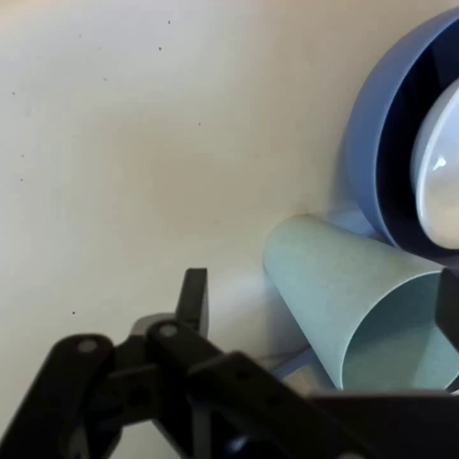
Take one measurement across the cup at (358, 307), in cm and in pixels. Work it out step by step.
Physical span: about 7.7 cm
Endpoints: (307, 339), (433, 262)
Span in the image = sqrt((433 - 307)^2 + (339 - 262)^2) = 148 px
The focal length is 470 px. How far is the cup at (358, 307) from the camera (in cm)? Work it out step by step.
Depth = focal length * physical span / span in the image = 470 * 7.7 / 148 = 24.5 cm
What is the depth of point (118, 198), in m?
0.28
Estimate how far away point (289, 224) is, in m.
0.32
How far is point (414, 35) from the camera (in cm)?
24.7
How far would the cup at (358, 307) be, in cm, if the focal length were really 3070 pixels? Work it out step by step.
Depth = focal length * physical span / span in the image = 3070 * 7.7 / 148 = 159.7 cm
